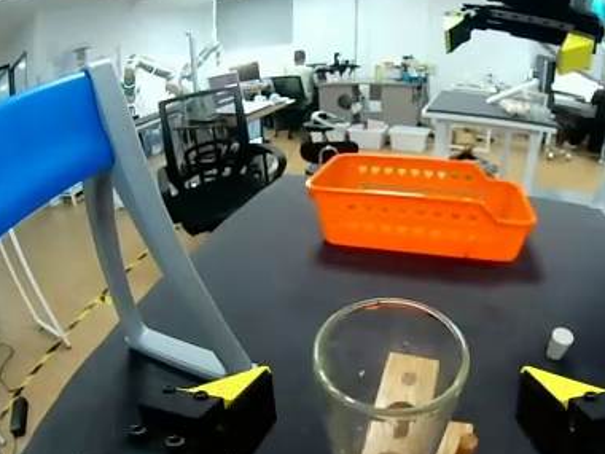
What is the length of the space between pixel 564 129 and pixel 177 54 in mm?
6058

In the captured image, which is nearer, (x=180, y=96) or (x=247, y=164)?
(x=180, y=96)

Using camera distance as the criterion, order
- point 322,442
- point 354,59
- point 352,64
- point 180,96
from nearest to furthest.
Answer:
1. point 322,442
2. point 180,96
3. point 352,64
4. point 354,59

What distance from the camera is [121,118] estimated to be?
0.629ft

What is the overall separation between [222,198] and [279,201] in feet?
3.171

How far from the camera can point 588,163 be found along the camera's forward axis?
9.773ft

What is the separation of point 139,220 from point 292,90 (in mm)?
4425

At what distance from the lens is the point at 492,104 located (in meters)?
1.800

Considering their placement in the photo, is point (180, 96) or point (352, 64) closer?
point (180, 96)

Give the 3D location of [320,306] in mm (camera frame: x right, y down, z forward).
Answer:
(18, 85, 357)

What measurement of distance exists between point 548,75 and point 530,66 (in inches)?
15.77

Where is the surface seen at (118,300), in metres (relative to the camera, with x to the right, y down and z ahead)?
(-0.188, 0.066, 0.296)

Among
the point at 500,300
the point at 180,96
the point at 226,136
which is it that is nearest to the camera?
the point at 500,300

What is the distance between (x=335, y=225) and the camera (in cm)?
44.3

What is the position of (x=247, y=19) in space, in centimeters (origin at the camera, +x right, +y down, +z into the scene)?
(-118.9, -356.3, 509.0)

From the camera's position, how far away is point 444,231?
384 mm

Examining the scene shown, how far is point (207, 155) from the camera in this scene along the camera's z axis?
1716 millimetres

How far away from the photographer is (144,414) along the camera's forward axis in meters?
0.077

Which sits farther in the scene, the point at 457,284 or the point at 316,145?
the point at 316,145

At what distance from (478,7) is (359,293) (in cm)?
32.5

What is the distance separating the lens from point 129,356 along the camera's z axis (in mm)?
320

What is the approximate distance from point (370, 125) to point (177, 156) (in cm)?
260.2

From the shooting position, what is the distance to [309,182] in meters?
0.435
